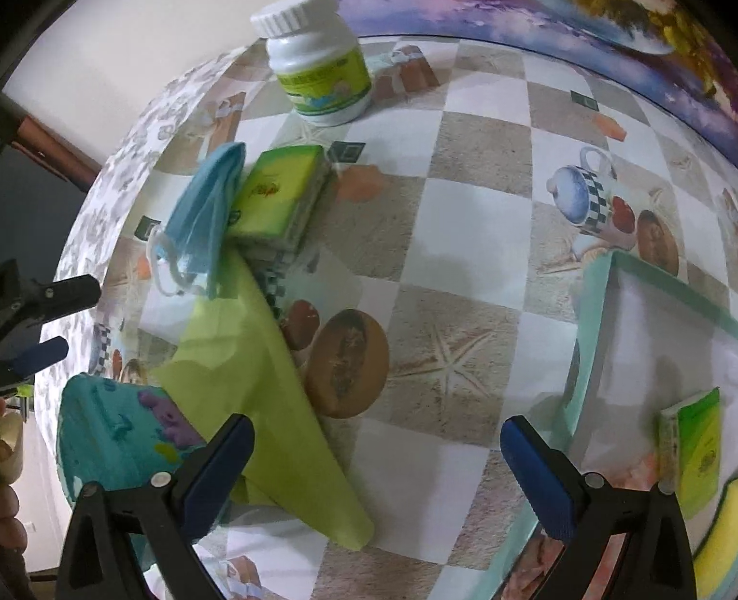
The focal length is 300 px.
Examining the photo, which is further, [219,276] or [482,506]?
[219,276]

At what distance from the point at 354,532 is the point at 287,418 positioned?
0.208 ft

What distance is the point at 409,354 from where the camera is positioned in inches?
5.34

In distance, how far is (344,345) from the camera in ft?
0.472

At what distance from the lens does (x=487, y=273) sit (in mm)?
139

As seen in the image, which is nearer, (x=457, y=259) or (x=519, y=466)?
(x=519, y=466)

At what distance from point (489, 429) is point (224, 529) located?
16.9cm

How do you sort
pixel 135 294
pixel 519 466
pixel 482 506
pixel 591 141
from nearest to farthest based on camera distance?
pixel 519 466 → pixel 482 506 → pixel 591 141 → pixel 135 294

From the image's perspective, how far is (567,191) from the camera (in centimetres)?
14.0

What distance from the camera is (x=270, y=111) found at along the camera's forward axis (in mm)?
217

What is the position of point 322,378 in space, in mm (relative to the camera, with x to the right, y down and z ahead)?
(-23, 38, 141)

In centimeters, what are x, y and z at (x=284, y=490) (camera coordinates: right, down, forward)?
(-4.1, 8.9, 11.5)

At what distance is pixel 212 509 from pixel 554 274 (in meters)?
0.175

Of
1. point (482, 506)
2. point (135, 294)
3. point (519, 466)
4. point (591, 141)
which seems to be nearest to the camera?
point (519, 466)

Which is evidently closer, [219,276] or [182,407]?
[182,407]

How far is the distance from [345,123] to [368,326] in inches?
5.95

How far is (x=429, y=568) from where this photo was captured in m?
0.101

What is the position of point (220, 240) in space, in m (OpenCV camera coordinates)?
(-0.083, -0.035, 0.150)

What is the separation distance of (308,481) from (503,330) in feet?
0.378

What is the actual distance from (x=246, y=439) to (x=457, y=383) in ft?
0.306

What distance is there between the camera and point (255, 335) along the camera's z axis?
0.148m

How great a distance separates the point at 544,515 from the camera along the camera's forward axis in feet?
0.194

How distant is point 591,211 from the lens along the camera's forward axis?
5.24 inches
